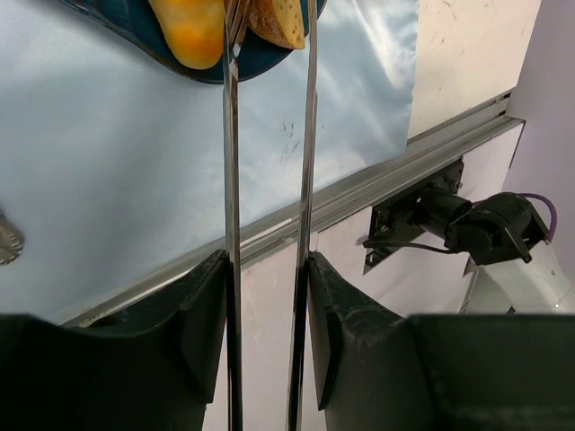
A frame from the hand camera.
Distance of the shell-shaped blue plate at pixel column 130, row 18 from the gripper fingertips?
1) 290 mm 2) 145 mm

2

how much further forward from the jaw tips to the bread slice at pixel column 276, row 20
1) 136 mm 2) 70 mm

1

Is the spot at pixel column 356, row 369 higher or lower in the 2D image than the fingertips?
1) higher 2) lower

2

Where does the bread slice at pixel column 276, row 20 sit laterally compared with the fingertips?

Right by 2 mm.

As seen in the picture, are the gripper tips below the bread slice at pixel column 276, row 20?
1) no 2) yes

2

